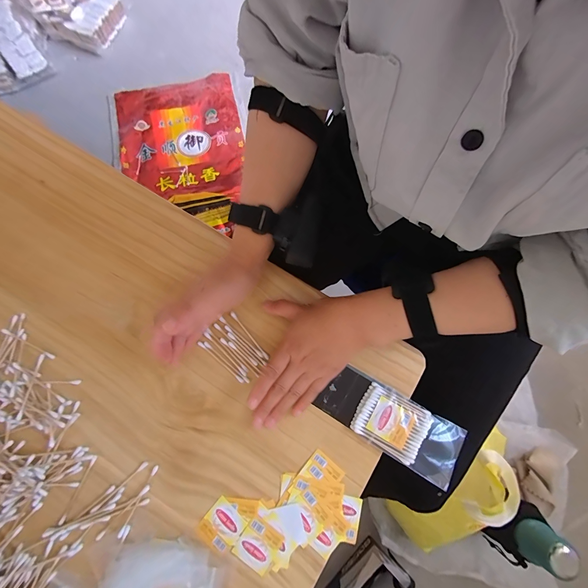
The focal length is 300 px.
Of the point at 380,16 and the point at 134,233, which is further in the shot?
the point at 134,233

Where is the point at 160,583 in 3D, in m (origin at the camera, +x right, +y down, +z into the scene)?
(-0.128, 0.278, 0.285)

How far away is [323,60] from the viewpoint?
0.252 metres

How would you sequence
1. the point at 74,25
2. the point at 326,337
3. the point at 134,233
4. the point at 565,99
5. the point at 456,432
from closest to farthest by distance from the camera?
the point at 565,99 < the point at 326,337 < the point at 456,432 < the point at 134,233 < the point at 74,25

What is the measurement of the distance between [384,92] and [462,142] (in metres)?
0.061

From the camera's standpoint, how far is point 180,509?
316 mm

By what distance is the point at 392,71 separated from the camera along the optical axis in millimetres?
171

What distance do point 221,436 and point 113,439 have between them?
0.121m

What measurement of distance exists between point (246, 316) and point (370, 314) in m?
0.153

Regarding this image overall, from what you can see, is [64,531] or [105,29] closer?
[64,531]

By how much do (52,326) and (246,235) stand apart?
27.1 cm

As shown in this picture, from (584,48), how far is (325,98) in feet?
0.602

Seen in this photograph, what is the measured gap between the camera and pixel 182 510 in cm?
31.6

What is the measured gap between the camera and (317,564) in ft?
1.014

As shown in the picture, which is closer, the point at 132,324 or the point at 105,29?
the point at 132,324

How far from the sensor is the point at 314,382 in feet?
1.080

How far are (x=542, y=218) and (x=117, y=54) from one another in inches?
59.28

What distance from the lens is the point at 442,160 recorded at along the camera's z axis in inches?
8.02

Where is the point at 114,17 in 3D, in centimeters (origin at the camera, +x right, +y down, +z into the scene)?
(-65.5, -101.0, 108.2)

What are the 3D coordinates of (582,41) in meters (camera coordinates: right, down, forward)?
(0.123, -0.108, 0.126)

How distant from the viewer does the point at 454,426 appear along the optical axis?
334mm

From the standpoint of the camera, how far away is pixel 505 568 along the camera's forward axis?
2.326 ft

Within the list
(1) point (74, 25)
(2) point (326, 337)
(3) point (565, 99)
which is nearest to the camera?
(3) point (565, 99)
